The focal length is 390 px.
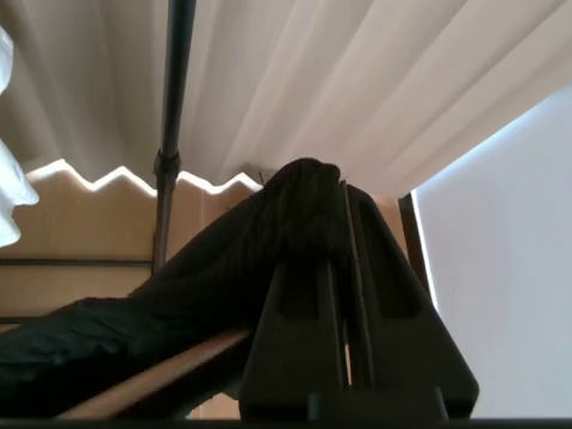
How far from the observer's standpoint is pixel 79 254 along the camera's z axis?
1.113 meters

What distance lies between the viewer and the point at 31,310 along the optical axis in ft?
3.340

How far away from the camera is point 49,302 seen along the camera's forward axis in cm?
103.9

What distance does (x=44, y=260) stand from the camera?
1.077 meters

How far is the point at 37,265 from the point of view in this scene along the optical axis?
3.491 ft
